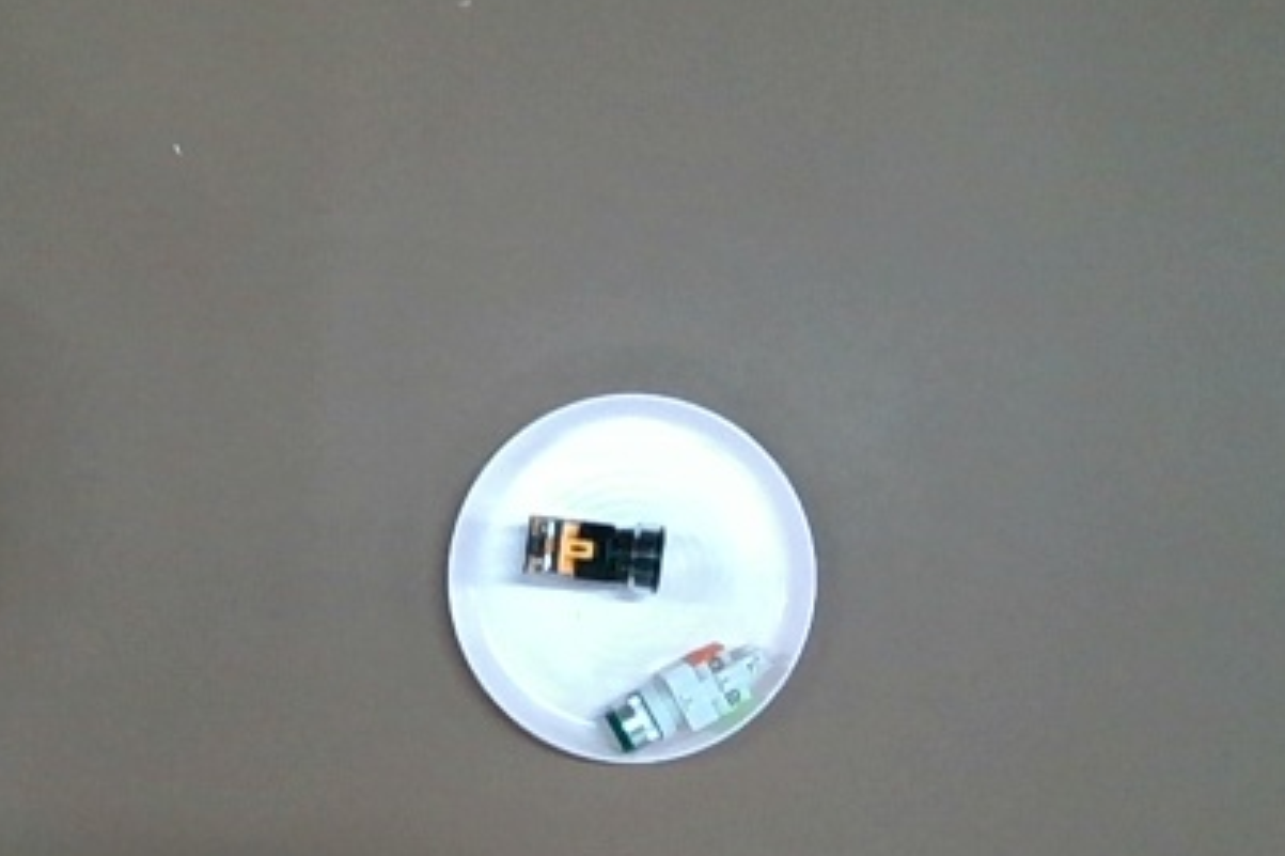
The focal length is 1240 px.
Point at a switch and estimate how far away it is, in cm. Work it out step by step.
Location: (594, 556)
Edges: (527, 547), (661, 560)
Size in pixels = √((661 − 527)² + (560 − 547)²) = 135 px
True size ≈ 6.6 cm
Depth = focal length × true size / size in pixels = 1240 × 6.6 / 135 = 60.6 cm
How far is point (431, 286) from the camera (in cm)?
64.1
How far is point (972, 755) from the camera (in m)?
0.64
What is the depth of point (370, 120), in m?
0.64
